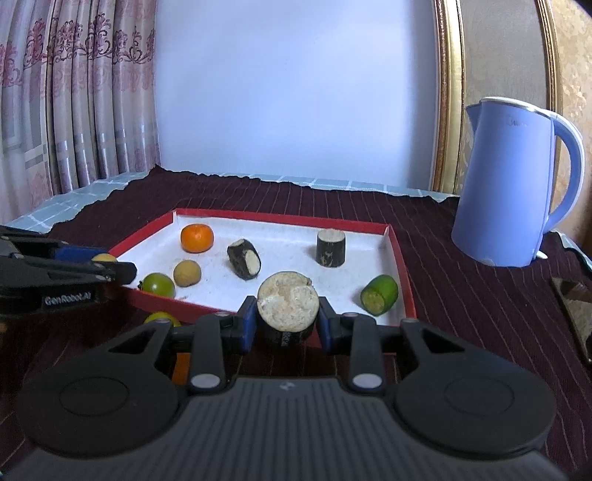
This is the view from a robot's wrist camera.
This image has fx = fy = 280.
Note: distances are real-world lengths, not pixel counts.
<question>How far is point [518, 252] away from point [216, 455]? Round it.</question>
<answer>16 in</answer>
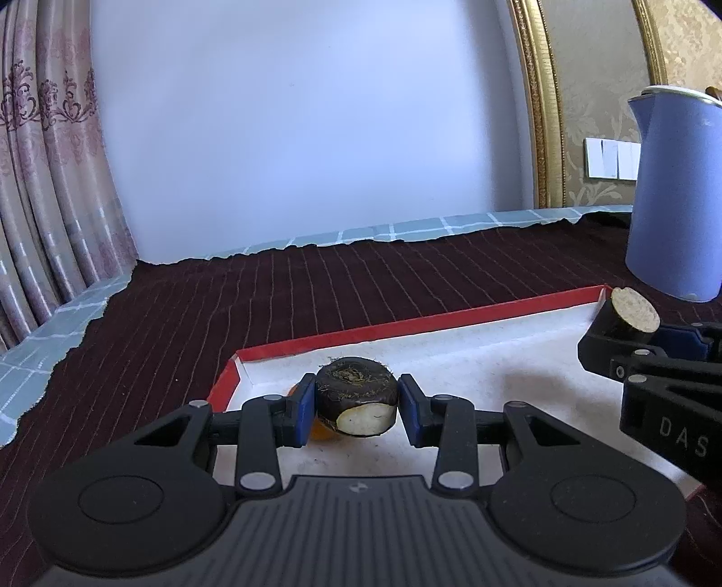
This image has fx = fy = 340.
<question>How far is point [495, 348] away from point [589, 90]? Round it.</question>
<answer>26 in</answer>
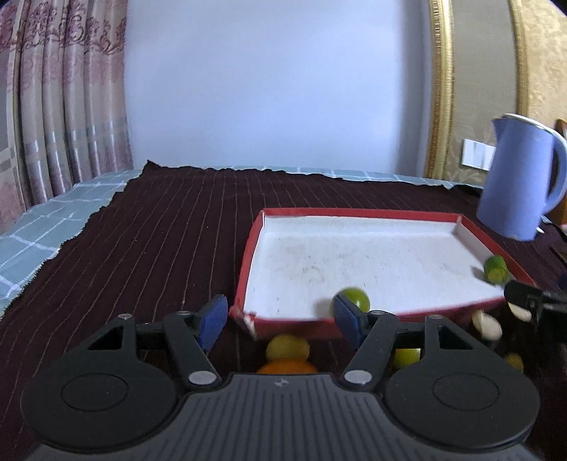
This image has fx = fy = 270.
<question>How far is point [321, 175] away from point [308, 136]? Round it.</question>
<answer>14 in</answer>
